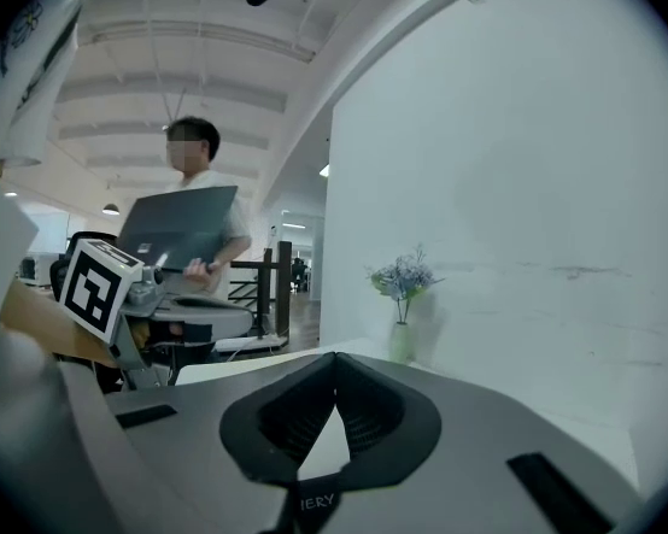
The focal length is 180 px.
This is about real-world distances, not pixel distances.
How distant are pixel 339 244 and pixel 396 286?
521mm

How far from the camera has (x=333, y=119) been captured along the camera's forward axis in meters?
0.97

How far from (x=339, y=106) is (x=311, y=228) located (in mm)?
3489

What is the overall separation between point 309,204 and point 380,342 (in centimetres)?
392.1

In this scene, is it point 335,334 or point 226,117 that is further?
point 226,117

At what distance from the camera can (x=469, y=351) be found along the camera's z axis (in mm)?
342

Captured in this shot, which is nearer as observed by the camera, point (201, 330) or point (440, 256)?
point (201, 330)

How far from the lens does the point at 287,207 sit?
3940 millimetres

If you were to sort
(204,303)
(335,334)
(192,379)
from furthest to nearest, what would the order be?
(335,334)
(192,379)
(204,303)

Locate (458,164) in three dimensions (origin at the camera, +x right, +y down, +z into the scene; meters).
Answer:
(0.314, -0.260, 0.368)

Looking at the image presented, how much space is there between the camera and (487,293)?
1.055 feet

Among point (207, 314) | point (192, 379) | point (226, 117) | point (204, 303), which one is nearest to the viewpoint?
point (207, 314)

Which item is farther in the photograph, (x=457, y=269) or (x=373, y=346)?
(x=373, y=346)

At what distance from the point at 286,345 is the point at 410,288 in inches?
86.53

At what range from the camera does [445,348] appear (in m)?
0.40

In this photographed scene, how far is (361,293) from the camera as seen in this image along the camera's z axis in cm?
70.5

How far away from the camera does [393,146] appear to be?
0.56 m

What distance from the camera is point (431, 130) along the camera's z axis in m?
0.43

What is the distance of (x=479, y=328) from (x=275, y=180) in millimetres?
2488

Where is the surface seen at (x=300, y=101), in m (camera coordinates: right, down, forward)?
(-0.354, -1.705, 1.482)

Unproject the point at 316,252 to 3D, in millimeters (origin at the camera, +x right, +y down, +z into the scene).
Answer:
(-413, -342, 4268)

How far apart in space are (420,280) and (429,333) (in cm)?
20.3

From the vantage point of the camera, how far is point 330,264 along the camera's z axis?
921 mm
